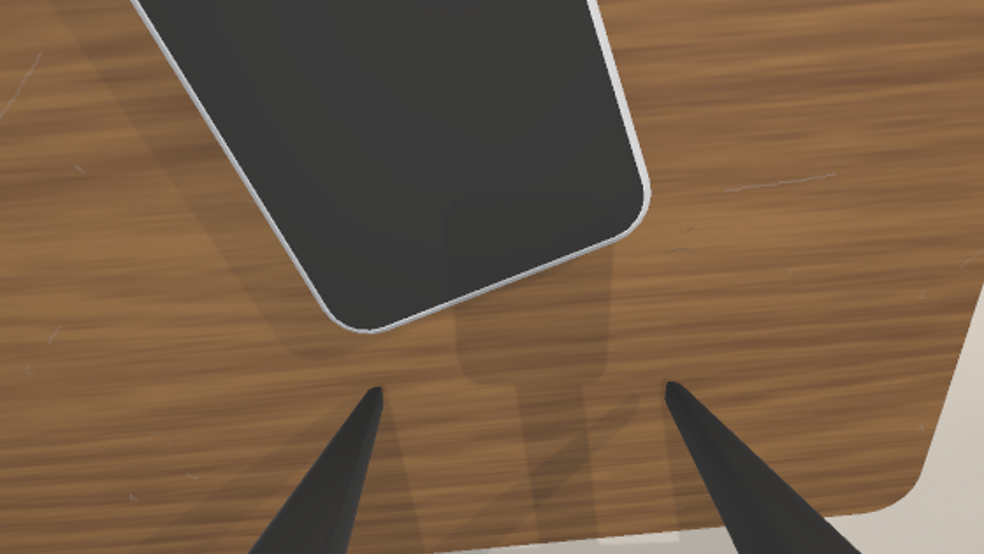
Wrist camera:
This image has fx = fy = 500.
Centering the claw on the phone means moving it 1.1 in left and 3.2 in up.
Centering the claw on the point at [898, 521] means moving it 4.6 in right and 2.2 in down.
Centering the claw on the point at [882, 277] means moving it 3.4 in right and 1.1 in up.
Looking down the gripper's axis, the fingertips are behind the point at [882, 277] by 0.2 in.
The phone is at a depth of 3.5 in.
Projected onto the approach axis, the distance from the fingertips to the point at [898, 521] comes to 0.3 in.
